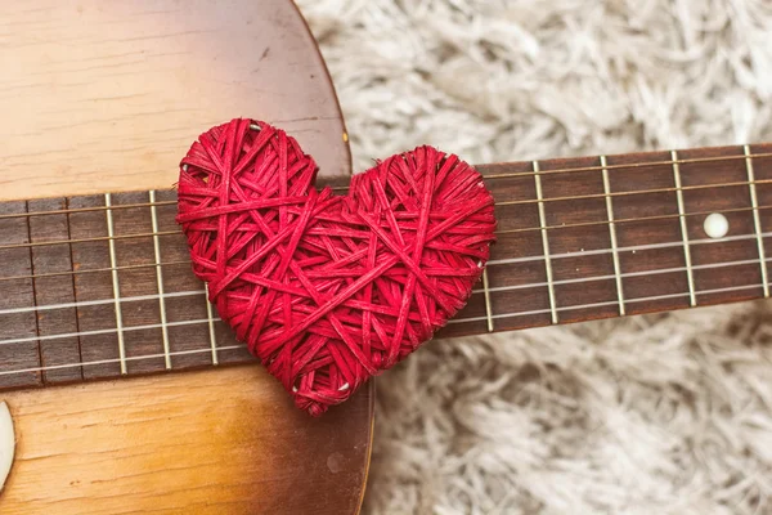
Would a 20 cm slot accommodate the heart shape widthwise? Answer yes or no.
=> yes
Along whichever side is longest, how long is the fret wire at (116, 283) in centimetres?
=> That's around 5.5 cm.
